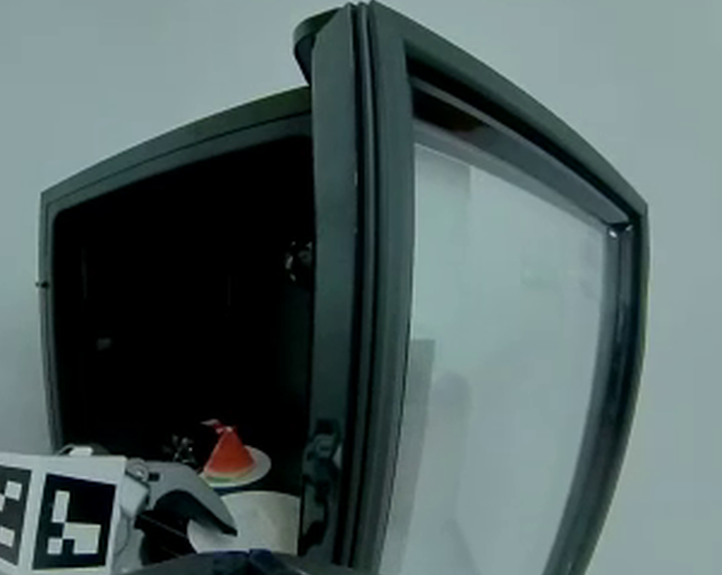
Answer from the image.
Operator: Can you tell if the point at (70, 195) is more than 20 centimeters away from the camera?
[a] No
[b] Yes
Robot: [b] Yes
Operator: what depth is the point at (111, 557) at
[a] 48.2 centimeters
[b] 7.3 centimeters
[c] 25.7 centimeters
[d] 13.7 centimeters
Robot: [d] 13.7 centimeters
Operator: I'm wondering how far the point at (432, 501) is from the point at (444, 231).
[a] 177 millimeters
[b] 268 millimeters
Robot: [a] 177 millimeters
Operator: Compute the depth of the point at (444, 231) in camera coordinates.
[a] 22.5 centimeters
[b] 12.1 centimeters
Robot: [a] 22.5 centimeters
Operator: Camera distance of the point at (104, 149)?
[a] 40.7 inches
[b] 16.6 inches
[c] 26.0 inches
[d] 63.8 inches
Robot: [c] 26.0 inches
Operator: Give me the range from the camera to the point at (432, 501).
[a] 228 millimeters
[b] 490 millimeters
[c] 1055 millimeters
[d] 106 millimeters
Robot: [a] 228 millimeters
